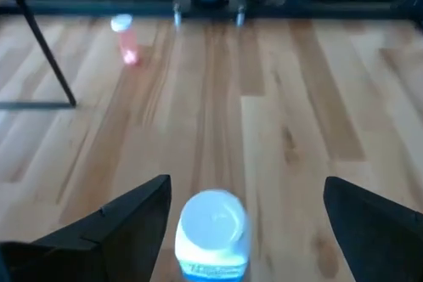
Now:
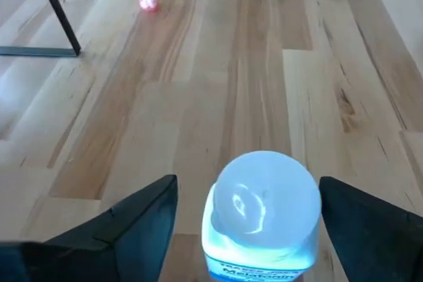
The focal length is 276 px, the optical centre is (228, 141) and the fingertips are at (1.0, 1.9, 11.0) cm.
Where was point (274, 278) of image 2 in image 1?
[226, 274]
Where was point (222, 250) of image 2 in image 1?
[189, 252]
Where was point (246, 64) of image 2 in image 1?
[212, 110]
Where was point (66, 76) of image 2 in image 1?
[65, 126]
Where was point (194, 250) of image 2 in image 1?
[170, 261]
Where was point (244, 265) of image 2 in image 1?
[200, 264]
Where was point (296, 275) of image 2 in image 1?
[240, 271]
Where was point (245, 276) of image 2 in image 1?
[207, 273]
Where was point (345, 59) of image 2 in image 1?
[290, 103]
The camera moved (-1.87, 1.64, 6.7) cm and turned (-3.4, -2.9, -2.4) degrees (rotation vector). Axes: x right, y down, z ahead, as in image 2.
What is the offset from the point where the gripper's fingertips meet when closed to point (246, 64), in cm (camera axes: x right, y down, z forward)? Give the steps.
Same point in image 1: (212, 110)
Lens distortion: small
With the camera's turn undone = (212, 110) rotated by (3.4, 2.9, 2.4) degrees = (228, 93)
Disparity in y = 93 - 64 = 29 px
Pixels from centre = 93 - 141 = -48 px
Depth = (focal length × move down - pixels from centre × move ahead) / disparity = (276 × 1.64 - (-48) × 6.7) / 29 = (452.64 - (-321.6)) / 29 = 774.24 / 29 = 26.7 cm
Right of the camera = (x - centre x) × depth / focal length = (246 - 228) × 26.7 / 276 = 1.7 cm
Down from the camera = (y - centre y) × depth / focal length = (64 - 141) × 26.7 / 276 = -7.4 cm
Offset = (right, down, depth) - fingertips = (1.7, -7.4, 26.7) - (1.0, 1.9, 11.0) = (0.7, -9.3, 15.7) cm
Between the fingers? no
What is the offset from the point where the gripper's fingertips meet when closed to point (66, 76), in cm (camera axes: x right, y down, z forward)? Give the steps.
Same point in image 1: (65, 126)
Lens distortion: small
With the camera's turn undone = (65, 126) rotated by (3.4, 2.9, 2.4) degrees = (84, 104)
Disparity in y = 104 - 76 = 28 px
Pixels from centre = 104 - 141 = -37 px
Depth = (focal length × move down - pixels from centre × move ahead) / disparity = (276 × 1.64 - (-37) × 6.7) / 28 = (452.64 - (-247.9)) / 28 = 700.54 / 28 = 25.0 cm
Right of the camera ≈ -14.9 cm
Down from the camera ≈ -5.9 cm
Offset = (right, down, depth) - fingertips = (-14.9, -5.9, 25.0) - (1.0, 1.9, 11.0) = (-15.9, -7.8, 14.0) cm
Between the fingers? no
